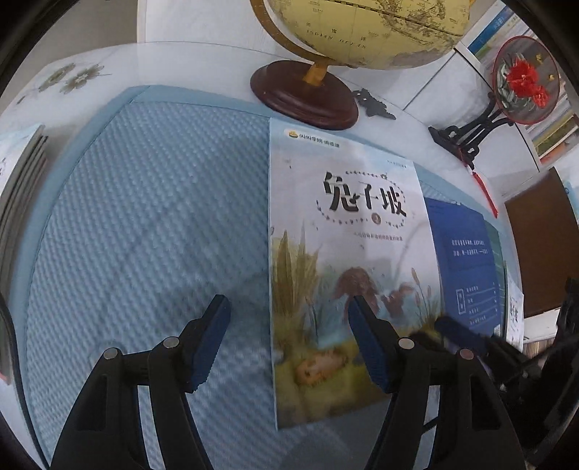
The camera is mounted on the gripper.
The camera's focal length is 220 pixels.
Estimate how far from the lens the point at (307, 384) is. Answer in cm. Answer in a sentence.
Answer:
The point at (307, 384) is at a depth of 11 centimetres.
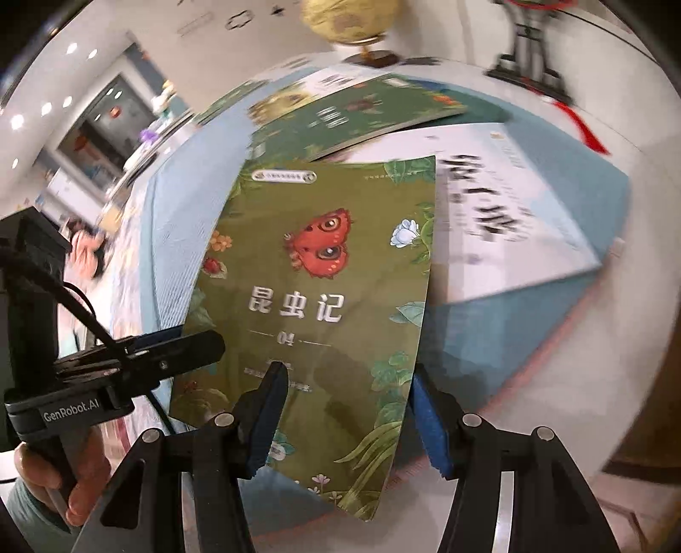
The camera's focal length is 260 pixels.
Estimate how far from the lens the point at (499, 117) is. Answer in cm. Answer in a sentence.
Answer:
The point at (499, 117) is at a depth of 19 centimetres.
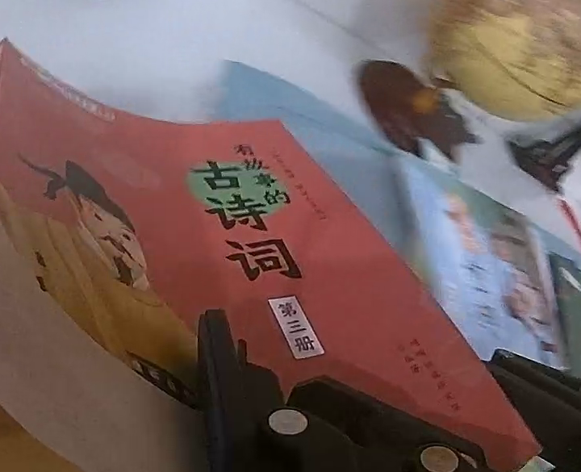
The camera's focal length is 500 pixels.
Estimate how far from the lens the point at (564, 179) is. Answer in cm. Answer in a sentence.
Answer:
The point at (564, 179) is at a depth of 72 centimetres.
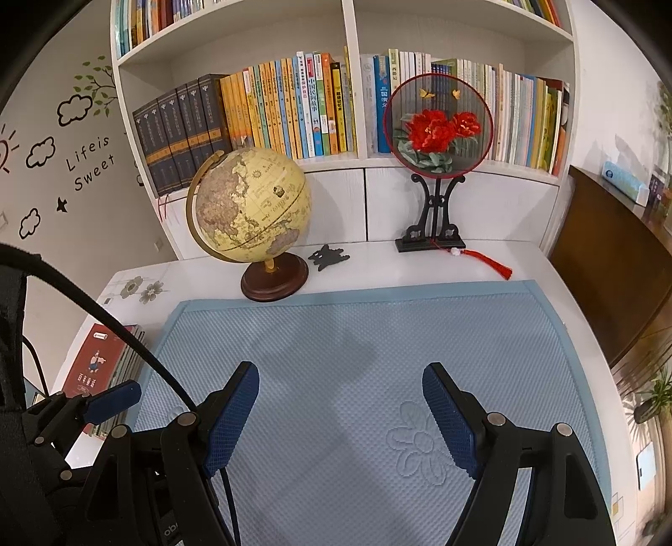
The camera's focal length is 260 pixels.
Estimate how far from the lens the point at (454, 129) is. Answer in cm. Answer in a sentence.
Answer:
The point at (454, 129) is at a depth of 36 centimetres.
